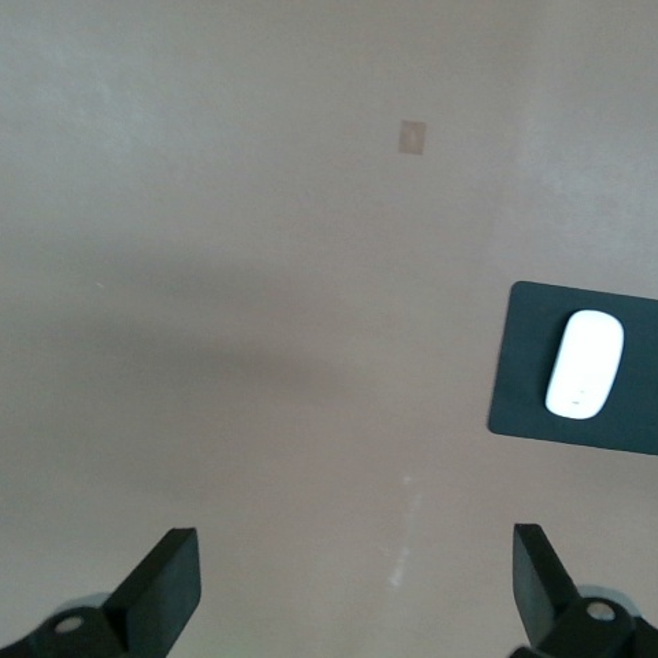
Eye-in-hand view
**Question:** fingertips to the mouse under 90 cm? (yes/no)
**Answer:** yes

